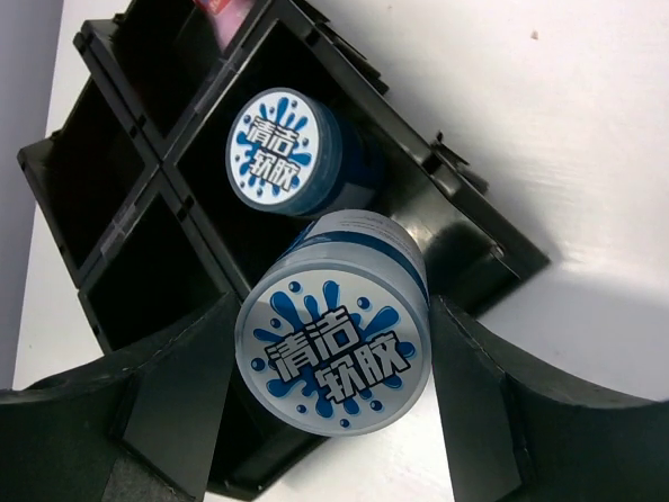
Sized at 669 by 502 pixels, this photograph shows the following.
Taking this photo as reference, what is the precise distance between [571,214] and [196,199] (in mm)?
198

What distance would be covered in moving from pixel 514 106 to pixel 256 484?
0.271 meters

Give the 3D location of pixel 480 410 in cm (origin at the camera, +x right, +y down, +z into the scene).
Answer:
(2.9, 3.1, 8.6)

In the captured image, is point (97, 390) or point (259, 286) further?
point (259, 286)

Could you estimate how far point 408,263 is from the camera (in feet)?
0.495

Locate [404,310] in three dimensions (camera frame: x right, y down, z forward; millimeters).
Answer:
(21, 17, 130)

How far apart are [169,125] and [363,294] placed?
208 mm

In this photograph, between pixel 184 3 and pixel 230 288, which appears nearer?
pixel 230 288

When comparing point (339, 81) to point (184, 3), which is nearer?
point (339, 81)

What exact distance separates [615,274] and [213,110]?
0.729 ft

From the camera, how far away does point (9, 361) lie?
553 millimetres

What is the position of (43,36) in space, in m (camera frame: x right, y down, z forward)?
(-0.334, -0.246, 0.512)

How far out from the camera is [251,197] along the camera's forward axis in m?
0.233

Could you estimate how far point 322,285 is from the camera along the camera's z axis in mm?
132

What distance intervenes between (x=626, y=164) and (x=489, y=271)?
0.086m

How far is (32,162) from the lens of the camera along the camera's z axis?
355 millimetres

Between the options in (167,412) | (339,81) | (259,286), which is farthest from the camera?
(339,81)

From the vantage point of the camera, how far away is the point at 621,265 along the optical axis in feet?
0.672

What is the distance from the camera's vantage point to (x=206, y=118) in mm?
245

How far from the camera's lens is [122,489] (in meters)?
0.076

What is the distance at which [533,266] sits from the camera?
19.3cm

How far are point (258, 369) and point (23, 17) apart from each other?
55.9 centimetres

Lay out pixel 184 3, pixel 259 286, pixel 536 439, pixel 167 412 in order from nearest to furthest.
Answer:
pixel 536 439, pixel 167 412, pixel 259 286, pixel 184 3
